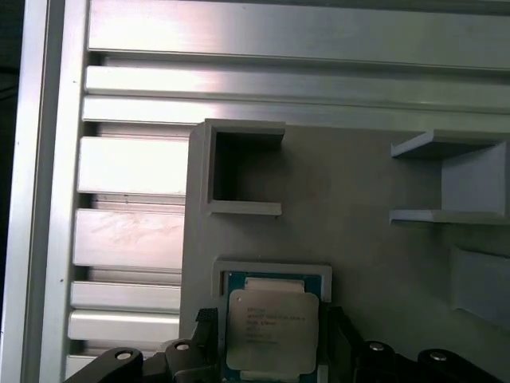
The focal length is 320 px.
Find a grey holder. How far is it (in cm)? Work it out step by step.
Pixel: (475, 159)
Edge pixels: (449, 222), (451, 131)
Apparent size = sqrt((451 - 449)**2 + (222 - 131)**2) = 91 px
Actual size ~ 3.7 cm
Distance from the camera = focal length * actual size / apparent size = 320 * 3.7 / 91 = 13.0 cm
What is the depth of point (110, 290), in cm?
17.2
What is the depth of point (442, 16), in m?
0.18
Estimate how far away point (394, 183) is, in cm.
16.7
